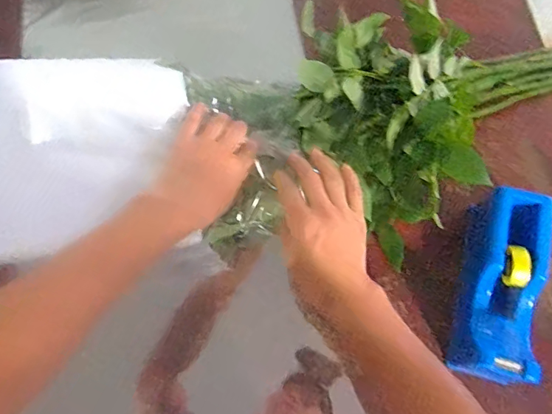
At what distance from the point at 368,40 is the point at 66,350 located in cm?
45.1

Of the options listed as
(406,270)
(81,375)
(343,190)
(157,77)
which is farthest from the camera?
(81,375)

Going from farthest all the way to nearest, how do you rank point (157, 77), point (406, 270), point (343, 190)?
point (406, 270)
point (157, 77)
point (343, 190)

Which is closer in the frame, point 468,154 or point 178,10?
point 468,154

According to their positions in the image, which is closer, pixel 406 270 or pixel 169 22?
pixel 406 270

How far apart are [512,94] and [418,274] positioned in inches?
10.62

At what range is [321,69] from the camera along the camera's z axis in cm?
54.7

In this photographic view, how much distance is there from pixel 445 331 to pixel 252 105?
1.129ft

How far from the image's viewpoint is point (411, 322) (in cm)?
56.1

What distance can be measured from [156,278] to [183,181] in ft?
1.118

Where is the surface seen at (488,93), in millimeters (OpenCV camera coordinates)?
(275, -147, 589)

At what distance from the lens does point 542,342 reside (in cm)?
57.1

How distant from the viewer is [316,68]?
0.548m

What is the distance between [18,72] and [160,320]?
0.419m

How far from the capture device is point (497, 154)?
0.606m

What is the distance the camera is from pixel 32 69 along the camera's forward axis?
472mm

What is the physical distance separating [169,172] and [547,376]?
19.34 inches

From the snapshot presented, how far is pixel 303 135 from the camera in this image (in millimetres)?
533

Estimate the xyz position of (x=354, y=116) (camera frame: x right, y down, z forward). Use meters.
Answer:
(0.092, -0.106, 0.541)

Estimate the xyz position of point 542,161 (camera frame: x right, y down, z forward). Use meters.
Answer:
(0.347, -0.059, 0.600)

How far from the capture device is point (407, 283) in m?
0.565

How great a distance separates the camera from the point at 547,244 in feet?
1.593

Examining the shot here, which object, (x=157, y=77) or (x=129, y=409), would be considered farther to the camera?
(x=129, y=409)
